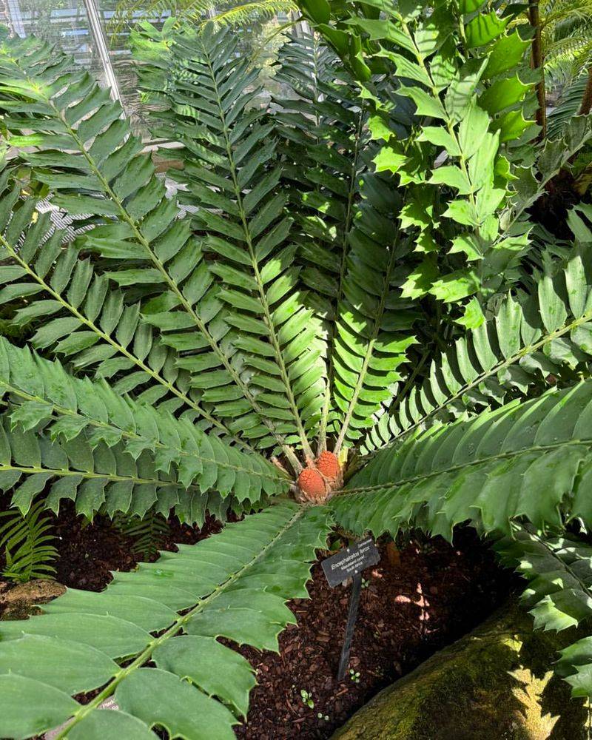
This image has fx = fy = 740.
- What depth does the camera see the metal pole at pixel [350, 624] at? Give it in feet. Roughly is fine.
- 5 feet
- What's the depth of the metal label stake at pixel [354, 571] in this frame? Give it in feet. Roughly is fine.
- 5 feet
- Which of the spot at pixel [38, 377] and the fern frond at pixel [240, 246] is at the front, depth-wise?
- The spot at pixel [38, 377]
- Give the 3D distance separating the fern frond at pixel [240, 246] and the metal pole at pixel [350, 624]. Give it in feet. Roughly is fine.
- 3 feet
